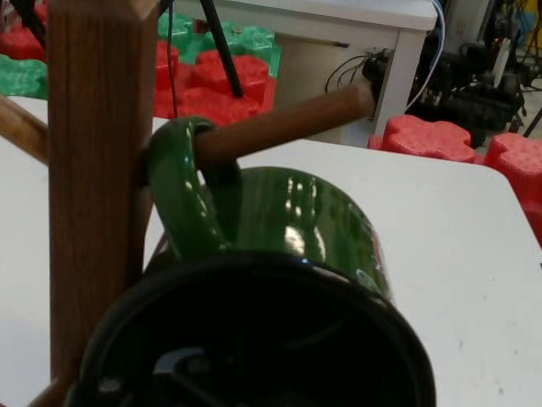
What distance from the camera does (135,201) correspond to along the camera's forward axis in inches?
7.17

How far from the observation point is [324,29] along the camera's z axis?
1322 millimetres

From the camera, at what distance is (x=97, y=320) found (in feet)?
0.662

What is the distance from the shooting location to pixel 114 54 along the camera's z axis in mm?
158

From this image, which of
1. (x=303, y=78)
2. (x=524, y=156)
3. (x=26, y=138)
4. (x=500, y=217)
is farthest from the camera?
(x=303, y=78)

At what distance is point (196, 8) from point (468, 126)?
112.2 centimetres

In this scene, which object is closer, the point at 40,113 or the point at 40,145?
the point at 40,145

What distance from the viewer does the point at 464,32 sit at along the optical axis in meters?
2.158

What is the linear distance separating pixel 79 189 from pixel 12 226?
46.3 cm

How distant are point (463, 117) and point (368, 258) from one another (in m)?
2.024

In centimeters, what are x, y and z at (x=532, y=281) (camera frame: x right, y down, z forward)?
(23.6, 7.1, 63.3)

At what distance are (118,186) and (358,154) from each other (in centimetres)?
63.9

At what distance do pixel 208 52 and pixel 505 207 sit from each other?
585 millimetres

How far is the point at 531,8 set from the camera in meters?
2.811

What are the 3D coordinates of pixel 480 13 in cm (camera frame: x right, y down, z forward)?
(63.7, -58.0, 211.0)

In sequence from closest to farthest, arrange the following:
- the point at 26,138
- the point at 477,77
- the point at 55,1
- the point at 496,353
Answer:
1. the point at 55,1
2. the point at 26,138
3. the point at 496,353
4. the point at 477,77

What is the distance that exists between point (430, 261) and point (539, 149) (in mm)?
422

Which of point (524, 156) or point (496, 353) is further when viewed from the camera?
point (524, 156)

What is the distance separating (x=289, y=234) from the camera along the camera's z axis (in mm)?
176

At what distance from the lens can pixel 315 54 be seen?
2.741 meters

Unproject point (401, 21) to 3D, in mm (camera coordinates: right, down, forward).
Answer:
(245, -342, 1293)

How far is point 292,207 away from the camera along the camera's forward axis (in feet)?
0.626
